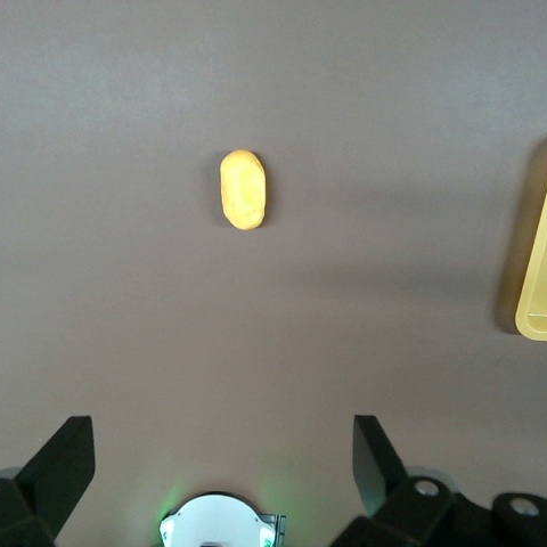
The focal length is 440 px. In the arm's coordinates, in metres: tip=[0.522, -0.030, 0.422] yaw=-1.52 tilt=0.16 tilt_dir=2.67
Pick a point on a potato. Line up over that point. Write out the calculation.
Potato: at (243, 189)
Going straight down, the gripper lands at: (269, 252)
Gap right in the image ≈ -0.029 m
Gap up in the image ≈ 0.084 m
Image right, in the arm's axes = (cos(yaw), sin(yaw)) = (cos(-1.52), sin(-1.52)) = (0.051, -0.999)
Image up, in the arm's axes = (-sin(yaw), cos(yaw)) = (0.999, 0.051)
Move = gap right × image right + gap up × image up = -0.029 × (0.051, -0.999) + 0.084 × (0.999, 0.051) = (0.082, 0.033) m
Target = tip + move = (0.522, -0.030) + (0.082, 0.033) = (0.604, 0.003) m
Distance to move = √(0.082² + 0.033²) = 0.088 m
Lined up to begin with (within 0.02 m)? 0.088 ≥ 0.02, so no
